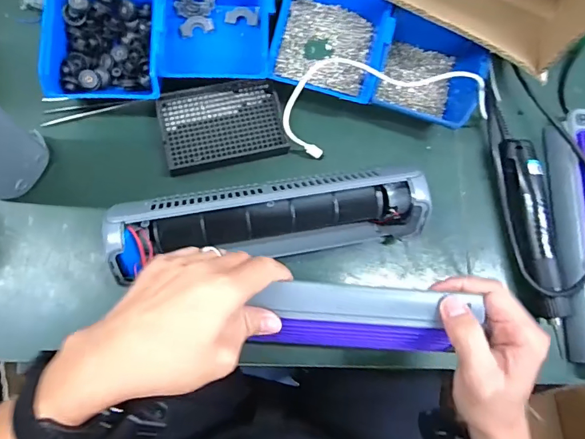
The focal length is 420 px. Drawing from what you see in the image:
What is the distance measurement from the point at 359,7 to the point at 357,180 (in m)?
0.23

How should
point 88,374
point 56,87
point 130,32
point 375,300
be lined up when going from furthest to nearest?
point 130,32 → point 56,87 → point 375,300 → point 88,374

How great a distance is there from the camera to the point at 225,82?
48.2 centimetres

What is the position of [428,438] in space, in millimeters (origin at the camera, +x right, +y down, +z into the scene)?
(126, 205, 406)

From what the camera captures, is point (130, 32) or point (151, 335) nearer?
point (151, 335)

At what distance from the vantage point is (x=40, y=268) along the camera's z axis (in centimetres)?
43.3

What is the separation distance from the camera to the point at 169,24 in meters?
0.50

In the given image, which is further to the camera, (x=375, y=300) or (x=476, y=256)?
(x=476, y=256)

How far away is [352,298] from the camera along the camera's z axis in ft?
1.16

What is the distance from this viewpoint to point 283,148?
47.1cm

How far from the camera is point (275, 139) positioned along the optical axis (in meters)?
0.48

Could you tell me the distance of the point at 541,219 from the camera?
1.586 feet

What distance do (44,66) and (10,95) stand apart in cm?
8.6

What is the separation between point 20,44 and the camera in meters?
0.48

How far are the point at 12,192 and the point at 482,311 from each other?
0.46m

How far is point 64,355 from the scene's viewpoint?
266 mm

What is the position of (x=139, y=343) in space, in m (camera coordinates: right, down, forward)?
(-0.096, 0.077, 0.259)

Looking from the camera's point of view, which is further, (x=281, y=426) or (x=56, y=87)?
(x=281, y=426)

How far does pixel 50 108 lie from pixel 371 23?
388 mm

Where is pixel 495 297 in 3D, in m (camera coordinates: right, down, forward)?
(0.157, 0.060, 0.341)

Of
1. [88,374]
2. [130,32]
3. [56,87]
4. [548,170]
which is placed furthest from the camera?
[548,170]

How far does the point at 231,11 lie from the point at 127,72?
0.14m

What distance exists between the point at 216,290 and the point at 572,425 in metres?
1.37
